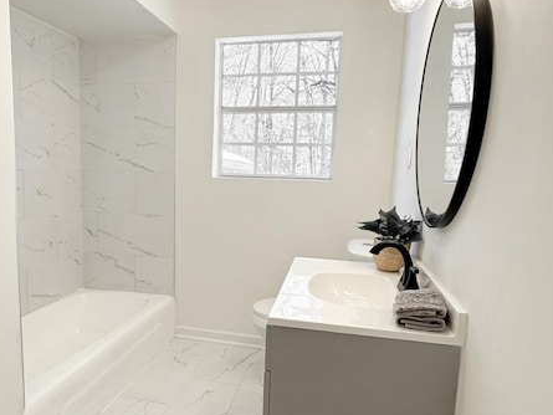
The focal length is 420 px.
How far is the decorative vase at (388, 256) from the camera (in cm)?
185.0
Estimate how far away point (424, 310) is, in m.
1.146
